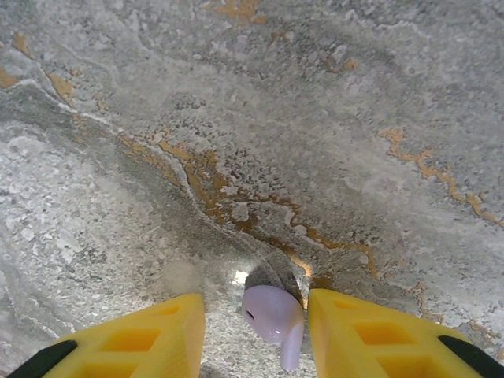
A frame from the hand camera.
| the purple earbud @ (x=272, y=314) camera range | 0.09 m. |
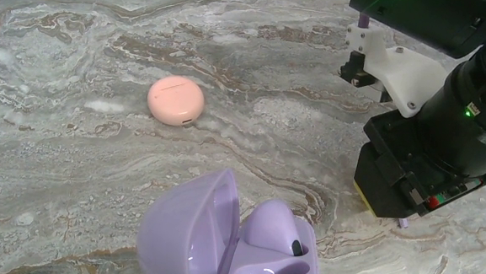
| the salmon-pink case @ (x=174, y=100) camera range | 0.29 m. |
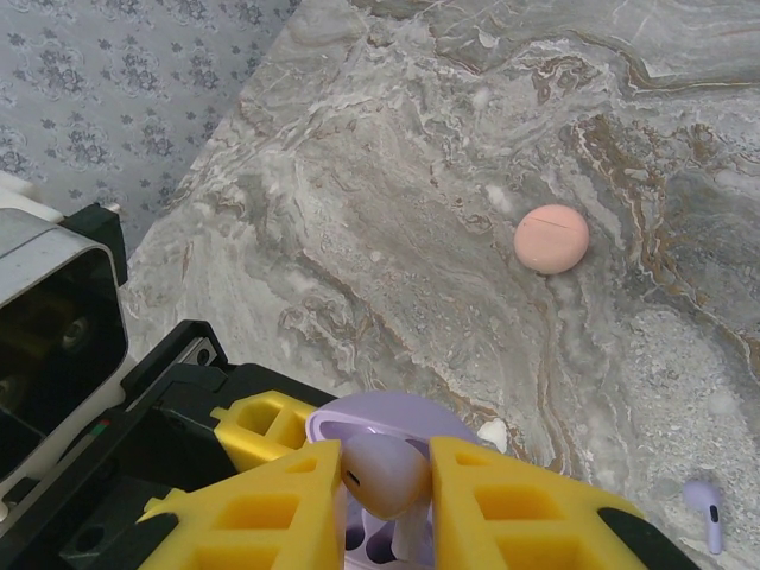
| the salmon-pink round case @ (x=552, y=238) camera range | 0.31 m. |
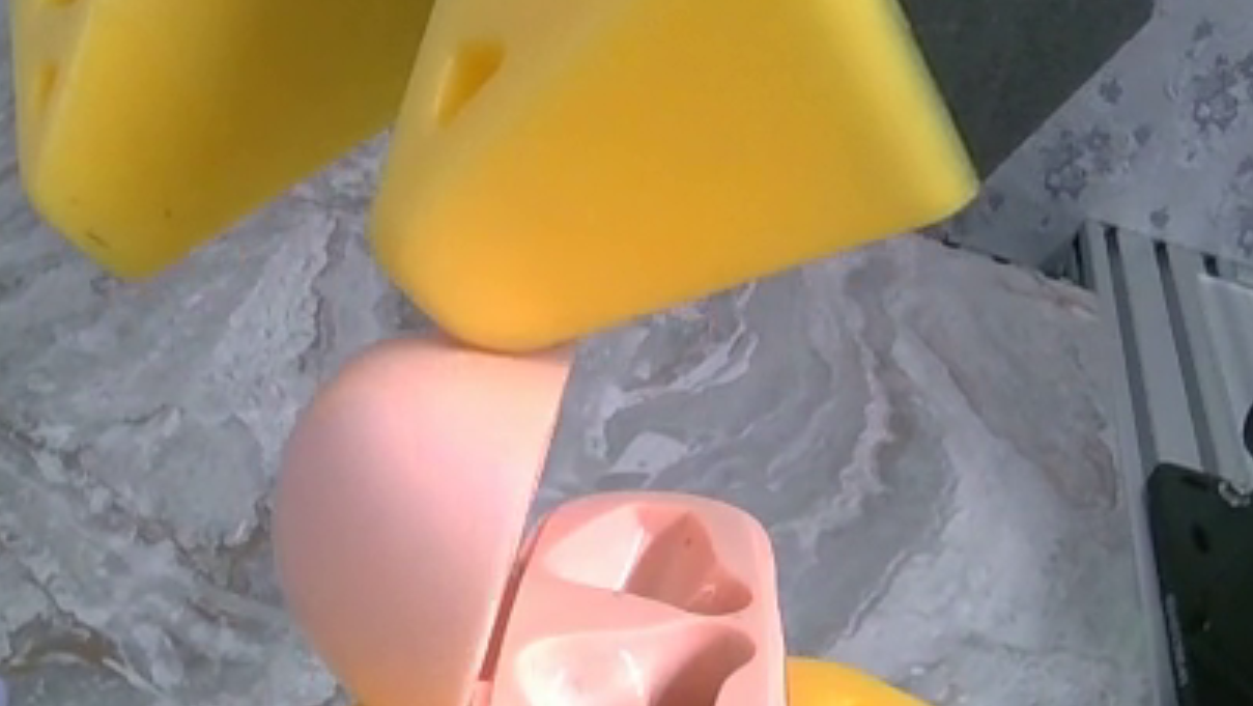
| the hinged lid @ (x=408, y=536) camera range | 0.07 m. |
